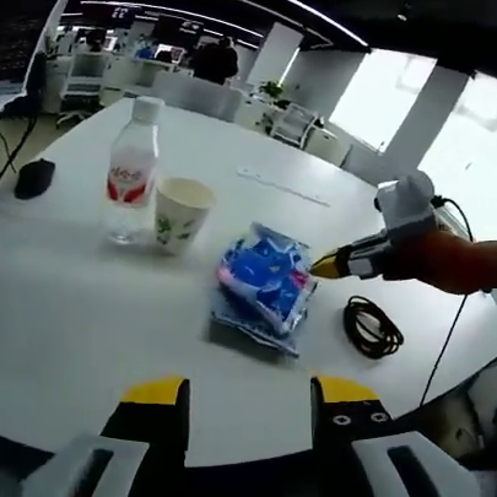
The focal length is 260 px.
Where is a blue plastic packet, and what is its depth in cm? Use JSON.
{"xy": [263, 269], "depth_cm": 32.7}
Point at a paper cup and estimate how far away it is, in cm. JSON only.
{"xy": [187, 208], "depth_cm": 26.3}
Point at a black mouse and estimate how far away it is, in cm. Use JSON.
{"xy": [34, 182], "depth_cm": 26.9}
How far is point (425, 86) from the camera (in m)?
2.155
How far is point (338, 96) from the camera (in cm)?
375.6
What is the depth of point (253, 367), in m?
0.250
